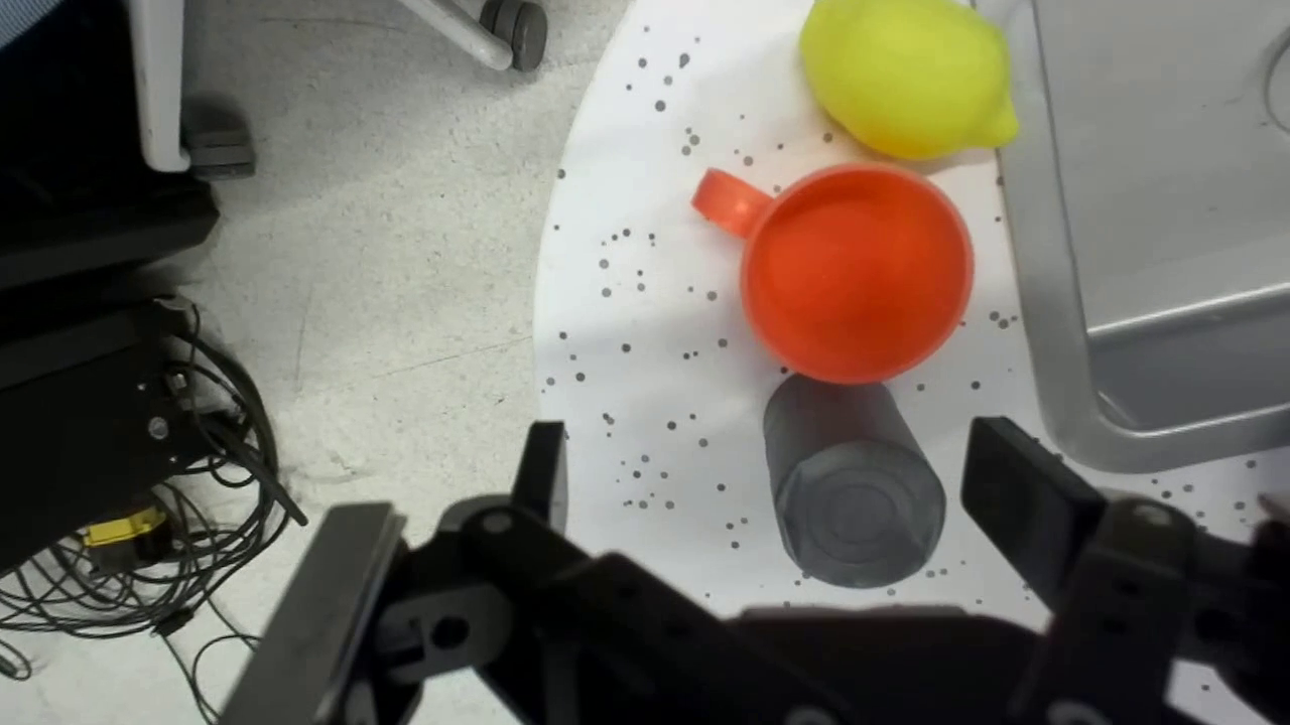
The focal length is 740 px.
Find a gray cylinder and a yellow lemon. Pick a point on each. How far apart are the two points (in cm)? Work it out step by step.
Gray cylinder: at (858, 491), depth ≈ 18.2 cm
Yellow lemon: at (902, 56), depth ≈ 18.0 cm
Gap in the image plane ≈ 10.7 cm
Depth gap = 18.2 − 18.0 = 0.2 cm
Straight-line distance = √(gap in the image plane² + depth gap²) = √(10.7² + 0.2²) = 10.7 cm
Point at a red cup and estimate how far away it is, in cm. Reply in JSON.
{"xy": [858, 255], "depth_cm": 22.3}
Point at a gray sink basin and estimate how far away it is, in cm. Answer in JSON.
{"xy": [1149, 154], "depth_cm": 26.4}
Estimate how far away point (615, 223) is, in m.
0.235
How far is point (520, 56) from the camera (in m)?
0.702
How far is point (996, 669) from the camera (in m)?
0.087
